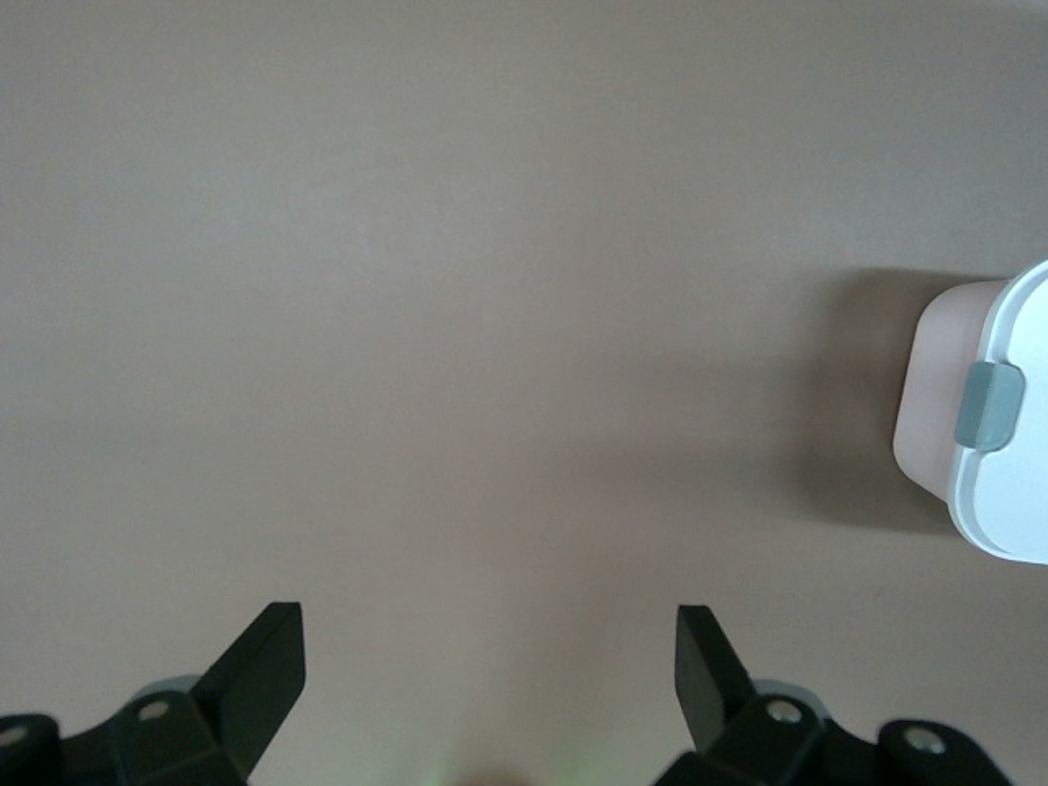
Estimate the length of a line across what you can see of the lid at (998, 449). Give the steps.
Physical size ≈ 20.2 cm
Endpoints: (998, 297), (998, 555)
Apparent size = 555 − 297 = 258 px
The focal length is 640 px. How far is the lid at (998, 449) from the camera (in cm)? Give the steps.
Depth = focal length × physical size ÷ apparent size = 640 × 20.2 ÷ 258 = 50.1 cm
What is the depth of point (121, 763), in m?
0.095
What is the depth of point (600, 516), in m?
0.648
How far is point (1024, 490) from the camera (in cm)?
48.0
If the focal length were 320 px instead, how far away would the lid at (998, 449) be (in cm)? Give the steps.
Depth = focal length × physical size ÷ apparent size = 320 × 20.2 ÷ 258 = 25.1 cm
